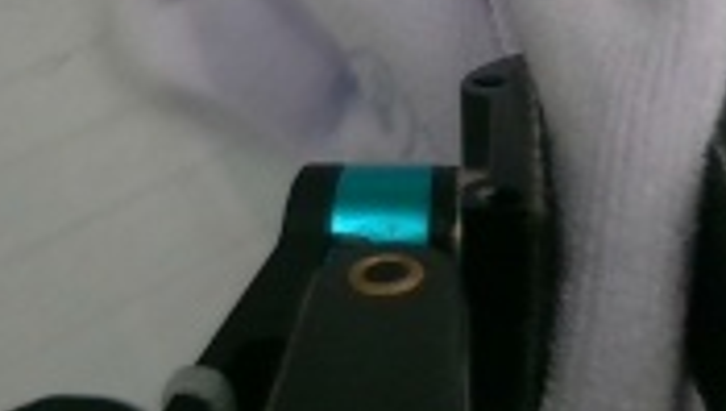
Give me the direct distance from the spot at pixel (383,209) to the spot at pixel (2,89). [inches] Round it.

Estimated: 5 inches.

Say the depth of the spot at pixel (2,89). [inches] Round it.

It's roughly 8 inches from the lens.

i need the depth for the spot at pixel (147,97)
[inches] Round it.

It's 8 inches away.

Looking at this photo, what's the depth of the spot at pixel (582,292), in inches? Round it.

Around 3 inches.

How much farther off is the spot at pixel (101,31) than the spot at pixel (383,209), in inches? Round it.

It's 5 inches farther away.

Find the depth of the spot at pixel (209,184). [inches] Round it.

Roughly 7 inches.

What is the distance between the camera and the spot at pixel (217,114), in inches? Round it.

Around 8 inches.

